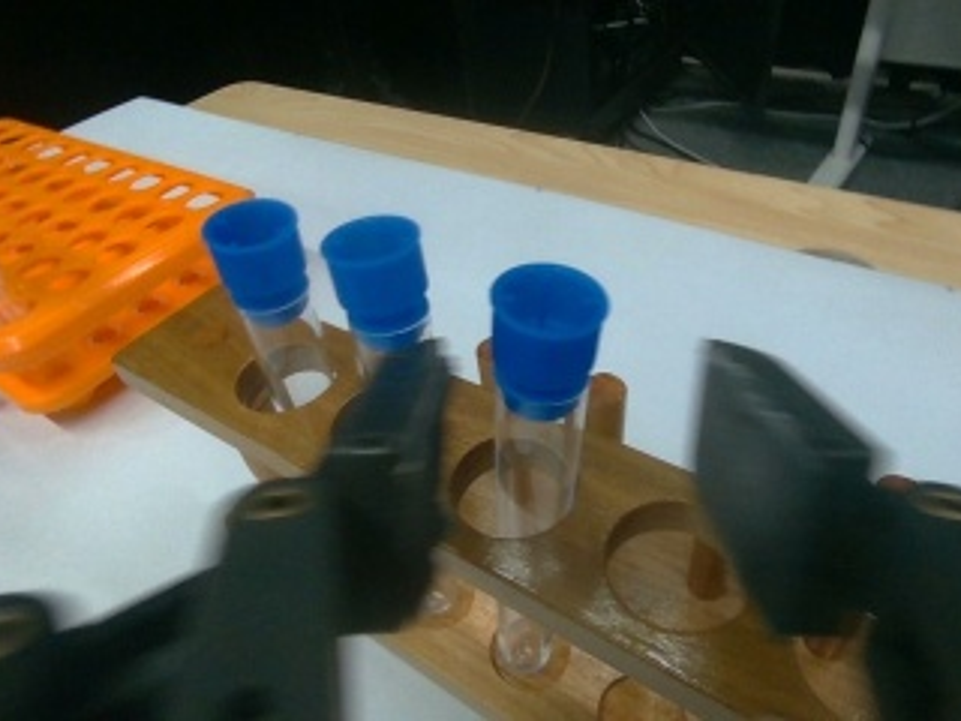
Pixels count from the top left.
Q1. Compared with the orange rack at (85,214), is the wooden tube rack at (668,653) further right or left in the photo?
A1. right

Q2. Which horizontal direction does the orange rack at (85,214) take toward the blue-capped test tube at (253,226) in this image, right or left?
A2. right

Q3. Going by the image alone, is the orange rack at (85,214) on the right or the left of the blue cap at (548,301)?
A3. left

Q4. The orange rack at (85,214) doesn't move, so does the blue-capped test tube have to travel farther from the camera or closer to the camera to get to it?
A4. farther

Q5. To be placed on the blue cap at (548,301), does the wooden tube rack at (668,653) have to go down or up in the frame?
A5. up

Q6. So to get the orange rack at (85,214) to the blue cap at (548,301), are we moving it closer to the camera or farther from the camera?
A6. closer

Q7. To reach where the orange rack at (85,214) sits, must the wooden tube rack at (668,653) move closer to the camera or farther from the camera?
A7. farther

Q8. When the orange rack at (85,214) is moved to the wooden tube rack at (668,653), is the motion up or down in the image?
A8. down

